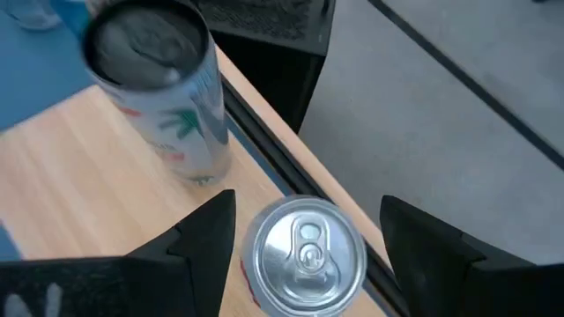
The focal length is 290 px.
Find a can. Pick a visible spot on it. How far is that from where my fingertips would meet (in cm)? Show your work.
Where the fingertips would meet: at (313, 209), depth ≈ 10.9 cm
Can: at (304, 249), depth ≈ 13.4 cm
Ahead = object depth - fingertip depth = 13.4 - 10.9 = 2.5 cm
Right of the fingertips ≈ -0.2 cm
Down from the fingertips ≈ 2.3 cm
Straight-line distance = √(ahead² + right² + down²) = √(2.5² + (-0.2)² + 2.3²) = 3.4 cm
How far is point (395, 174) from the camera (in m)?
1.256
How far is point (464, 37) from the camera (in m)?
1.598
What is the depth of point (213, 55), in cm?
13.7
